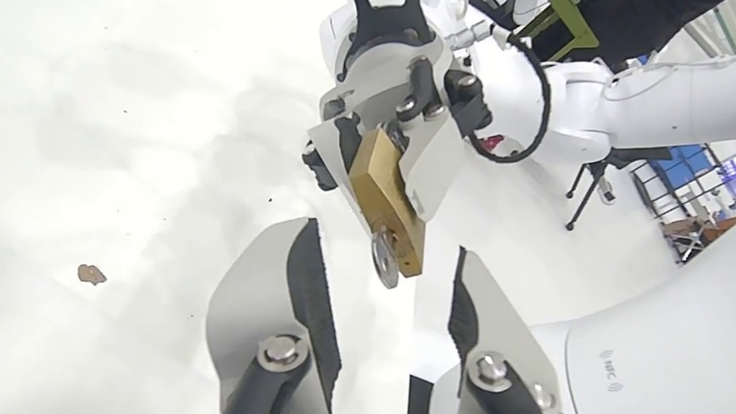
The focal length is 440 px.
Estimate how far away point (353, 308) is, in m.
0.367
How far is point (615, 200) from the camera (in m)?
4.658
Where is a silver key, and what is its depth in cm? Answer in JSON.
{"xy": [384, 256], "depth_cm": 14.9}
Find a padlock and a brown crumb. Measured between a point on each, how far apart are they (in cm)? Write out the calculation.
Padlock: pixel (384, 191), depth ~ 14.0 cm
Brown crumb: pixel (91, 275), depth ~ 23.3 cm
Difference across the image ~ 17.0 cm
Depth difference = 23.3 - 14.0 = 9.3 cm
Total distance = sqrt(difference across the image**2 + depth difference**2) = sqrt(17.0**2 + 9.3**2) = 19.4 cm
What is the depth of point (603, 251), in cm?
365.3
